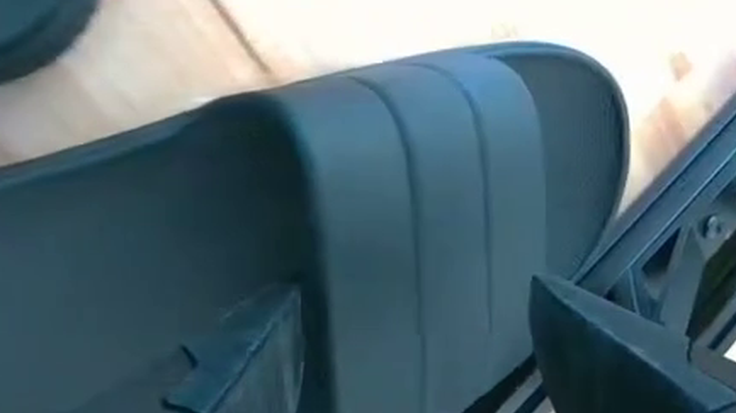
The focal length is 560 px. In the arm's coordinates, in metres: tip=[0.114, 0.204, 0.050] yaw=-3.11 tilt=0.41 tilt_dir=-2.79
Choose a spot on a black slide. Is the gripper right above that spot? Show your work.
Black slide: at (379, 187)
Spot straight below the gripper: (406, 275)
Gap right in the picture ≈ -0.006 m
Gap up in the picture ≈ 0.020 m
Picture right, in the arm's axes = (cos(yaw), sin(yaw)) = (cos(-3.11), sin(-3.11)) = (-1.000, -0.032)
Picture up, in the arm's axes = (-sin(yaw), cos(yaw)) = (0.032, -1.000)
Move = gap right × picture right + gap up × picture up = -0.006 × (-1.000, -0.032) + 0.020 × (0.032, -1.000) = (0.007, -0.020) m
New position = tip + move = (0.114, 0.204) + (0.007, -0.020) = (0.121, 0.184) m
Distance to move = √(0.007² + (-0.020)²) = 0.021 m
Lined up (within 0.02 m)? 0.021 ≥ 0.02, so no
